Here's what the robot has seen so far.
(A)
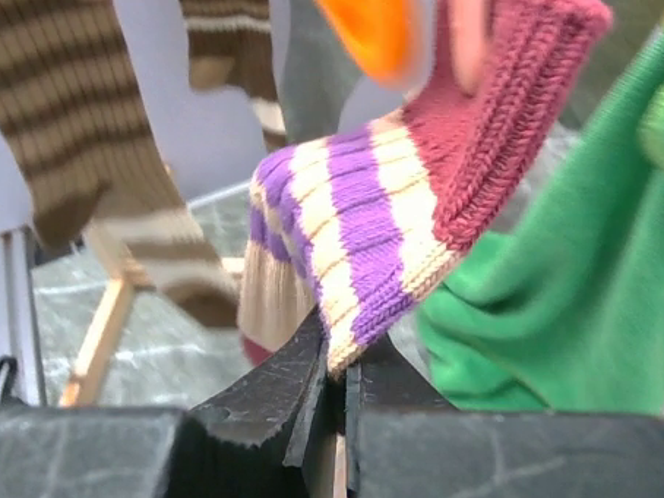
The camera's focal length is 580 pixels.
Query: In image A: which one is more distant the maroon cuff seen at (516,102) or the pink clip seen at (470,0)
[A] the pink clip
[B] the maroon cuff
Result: [A]
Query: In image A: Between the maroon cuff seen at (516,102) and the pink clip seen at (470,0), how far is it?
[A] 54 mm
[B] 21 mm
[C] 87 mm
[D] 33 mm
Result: [D]
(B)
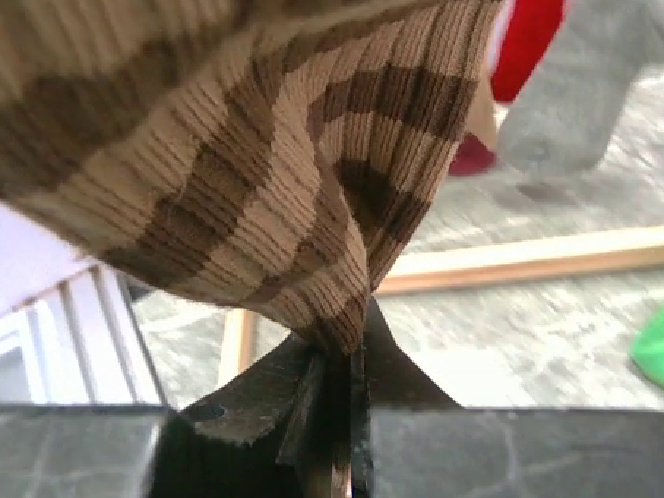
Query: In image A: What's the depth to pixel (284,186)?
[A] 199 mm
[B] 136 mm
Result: [B]
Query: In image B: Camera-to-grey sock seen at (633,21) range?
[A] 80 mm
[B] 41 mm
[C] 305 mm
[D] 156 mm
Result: [C]
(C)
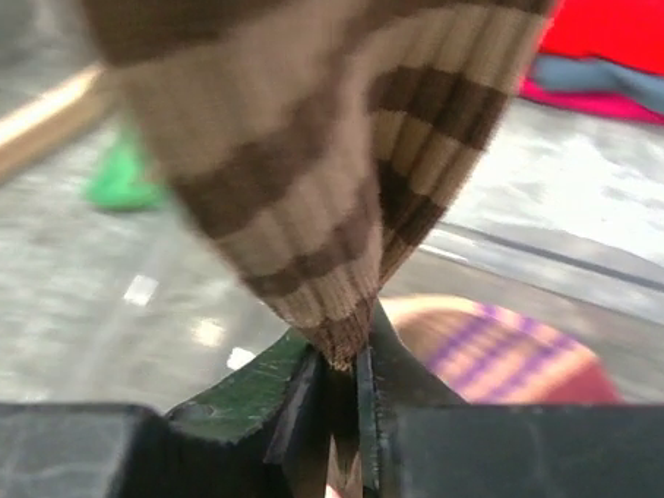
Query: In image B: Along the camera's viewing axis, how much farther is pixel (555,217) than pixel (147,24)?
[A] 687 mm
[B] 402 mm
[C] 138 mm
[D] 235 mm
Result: [B]
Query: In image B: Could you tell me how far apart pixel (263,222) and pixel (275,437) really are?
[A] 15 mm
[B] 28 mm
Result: [B]
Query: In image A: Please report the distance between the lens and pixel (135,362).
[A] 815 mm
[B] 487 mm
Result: [B]
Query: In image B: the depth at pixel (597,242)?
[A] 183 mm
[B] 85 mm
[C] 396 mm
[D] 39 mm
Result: [C]
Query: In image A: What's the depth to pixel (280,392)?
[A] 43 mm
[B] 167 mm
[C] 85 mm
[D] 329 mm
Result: [C]
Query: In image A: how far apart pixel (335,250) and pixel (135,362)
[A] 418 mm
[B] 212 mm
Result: [A]
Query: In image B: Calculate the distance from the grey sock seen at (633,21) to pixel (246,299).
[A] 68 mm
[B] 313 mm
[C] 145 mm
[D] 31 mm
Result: [B]
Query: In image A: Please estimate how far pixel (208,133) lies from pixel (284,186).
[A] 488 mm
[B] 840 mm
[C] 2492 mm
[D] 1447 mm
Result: [A]
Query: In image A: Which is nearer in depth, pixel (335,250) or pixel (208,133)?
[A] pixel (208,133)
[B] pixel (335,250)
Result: [B]
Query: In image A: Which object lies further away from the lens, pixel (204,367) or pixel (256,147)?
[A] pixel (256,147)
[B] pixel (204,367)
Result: [A]
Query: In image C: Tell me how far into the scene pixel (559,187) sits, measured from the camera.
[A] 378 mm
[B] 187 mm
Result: [A]
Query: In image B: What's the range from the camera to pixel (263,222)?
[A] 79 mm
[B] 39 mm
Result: [A]
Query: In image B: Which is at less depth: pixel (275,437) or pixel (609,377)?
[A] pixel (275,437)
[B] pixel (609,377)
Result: [A]
